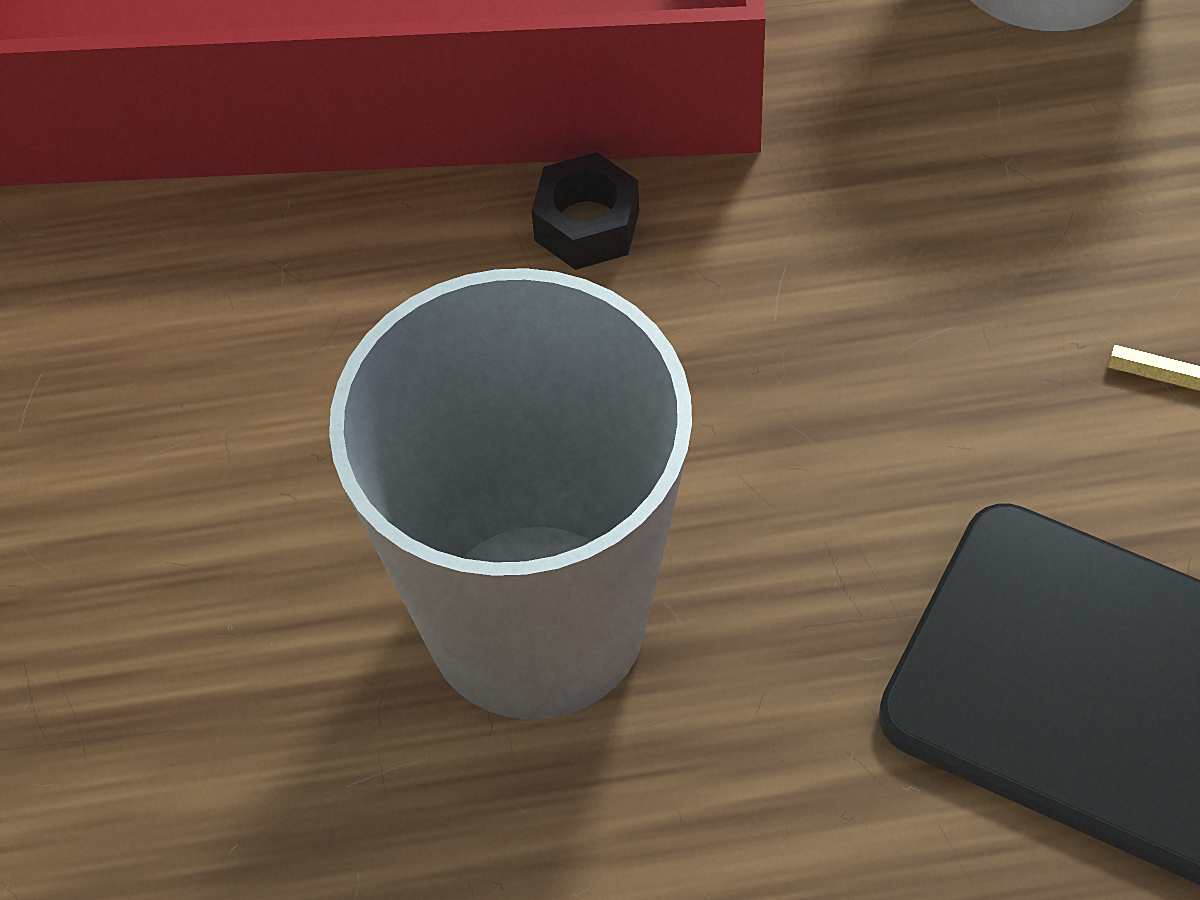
From the nut located at [585, 187], how far is the cup located at [517, 473]?
(A) 0.104 metres
(B) 0.165 metres
(C) 0.065 metres
(D) 0.262 metres
=> A
Depth to pixel [1111, 570], please.
(A) 0.567 metres
(B) 0.068 metres
(C) 0.139 metres
(D) 0.280 metres
=> A
the depth at the cup located at [517, 473]?
(A) 0.567 metres
(B) 0.349 metres
(C) 0.921 metres
=> A
